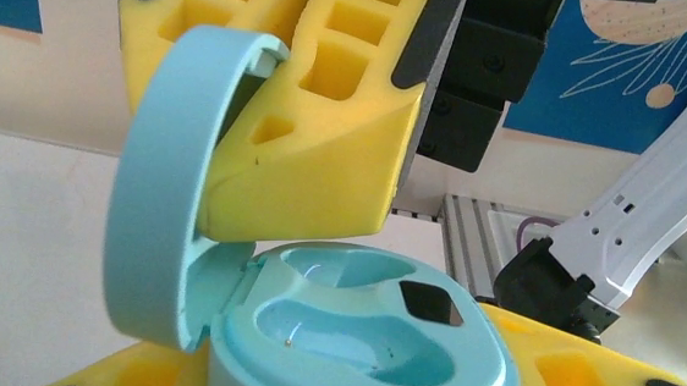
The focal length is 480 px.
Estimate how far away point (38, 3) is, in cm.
64.0
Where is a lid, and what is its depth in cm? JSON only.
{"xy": [154, 249], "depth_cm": 5.5}
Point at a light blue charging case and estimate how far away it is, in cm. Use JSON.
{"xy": [347, 345], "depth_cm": 6.3}
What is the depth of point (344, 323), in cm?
6.4
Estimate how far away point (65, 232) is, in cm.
52.2
